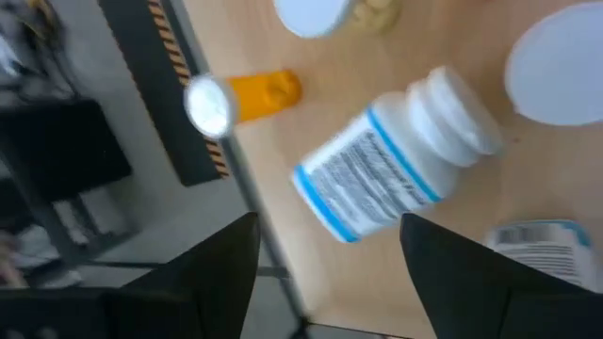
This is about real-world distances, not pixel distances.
Measure point x=526, y=283 to point x=18, y=93, straight line. Use a full sentence.
Going straight from point x=526, y=283 to point x=18, y=93 covers 345.5 centimeters.
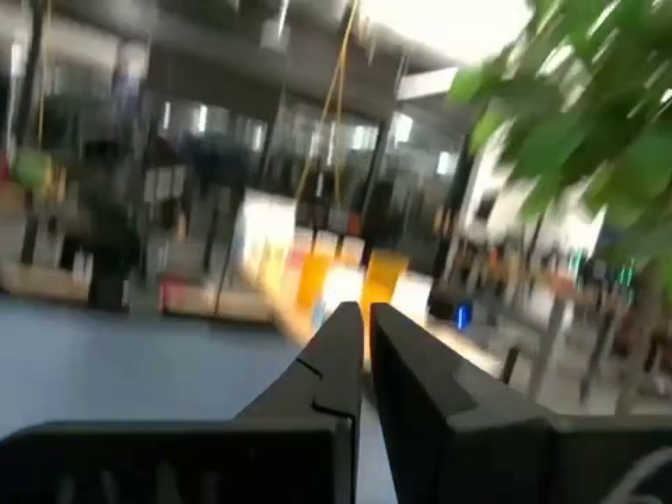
Measure point x=468, y=230 to point x=297, y=74, straight line. Use a full sentence.
Going straight from point x=468, y=230 to point x=297, y=74 covers 212.0 centimeters.
